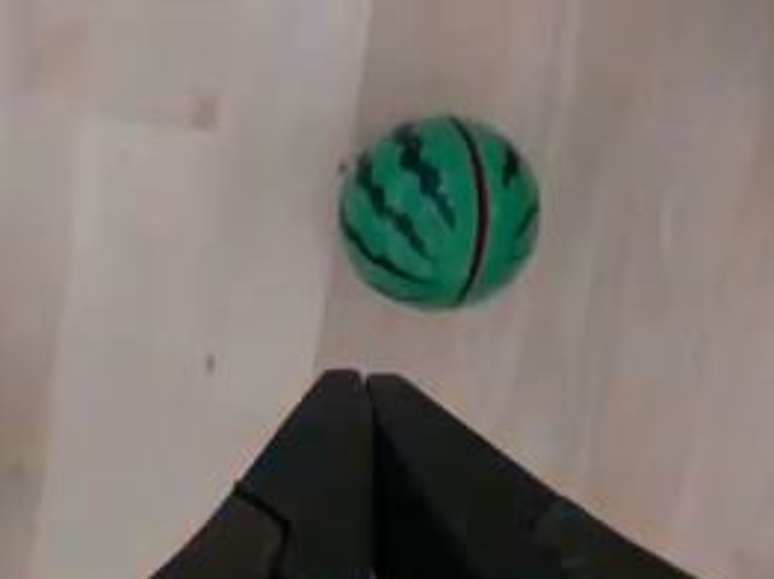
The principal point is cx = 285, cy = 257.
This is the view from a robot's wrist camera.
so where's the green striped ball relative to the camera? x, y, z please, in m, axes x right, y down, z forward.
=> [0.045, -0.014, 0.279]
